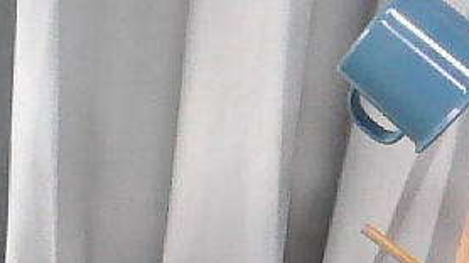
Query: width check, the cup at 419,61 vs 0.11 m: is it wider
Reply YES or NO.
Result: NO
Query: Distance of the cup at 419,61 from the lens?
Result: 0.430 m
